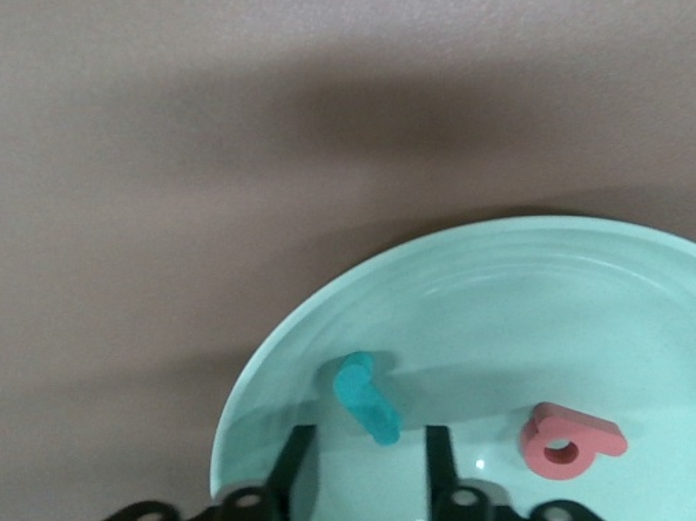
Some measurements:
Checking: how far is the blue plate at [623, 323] from my camera right now? (in mm) 161 mm
Is the blue plate higher or lower than the gripper's aim point in the wrist camera, and by what distance? (in mm) up 41 mm
Is the gripper currently to the right of the blue plate, so that it must move left? True or false? false
